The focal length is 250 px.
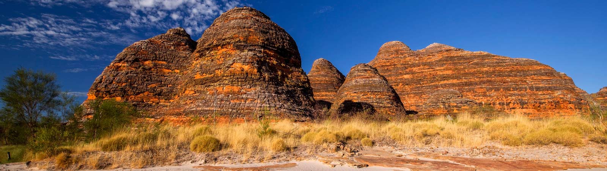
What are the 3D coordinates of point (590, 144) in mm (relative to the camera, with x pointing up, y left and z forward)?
(-1334, -6492, 5637)

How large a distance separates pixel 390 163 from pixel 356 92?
1510cm

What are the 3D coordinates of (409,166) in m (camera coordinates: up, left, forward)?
(-1.31, -1.72, 4.03)

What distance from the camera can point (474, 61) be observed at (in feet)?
97.5

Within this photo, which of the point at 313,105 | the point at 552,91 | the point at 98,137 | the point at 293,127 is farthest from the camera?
the point at 552,91

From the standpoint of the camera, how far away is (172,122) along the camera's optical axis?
491 inches

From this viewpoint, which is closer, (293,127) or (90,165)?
(90,165)

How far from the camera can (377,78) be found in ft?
66.5

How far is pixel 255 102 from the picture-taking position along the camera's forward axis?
41.1ft

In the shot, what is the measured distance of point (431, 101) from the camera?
27141mm

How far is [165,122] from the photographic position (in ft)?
41.2

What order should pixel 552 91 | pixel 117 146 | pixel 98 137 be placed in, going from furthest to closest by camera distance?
pixel 552 91
pixel 98 137
pixel 117 146

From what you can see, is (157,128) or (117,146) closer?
(117,146)

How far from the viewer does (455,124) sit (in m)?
9.46

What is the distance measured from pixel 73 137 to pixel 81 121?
160 cm

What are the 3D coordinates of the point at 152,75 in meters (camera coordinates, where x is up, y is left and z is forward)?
(0.70, 10.14, 16.72)

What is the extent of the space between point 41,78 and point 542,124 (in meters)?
20.0

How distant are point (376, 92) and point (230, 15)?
11868 mm

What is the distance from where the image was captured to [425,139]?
23.9 feet

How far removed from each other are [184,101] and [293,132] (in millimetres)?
8303

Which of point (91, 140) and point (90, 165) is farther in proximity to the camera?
point (91, 140)

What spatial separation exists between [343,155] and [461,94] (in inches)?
1053

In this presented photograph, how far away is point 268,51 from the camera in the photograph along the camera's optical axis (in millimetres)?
14688
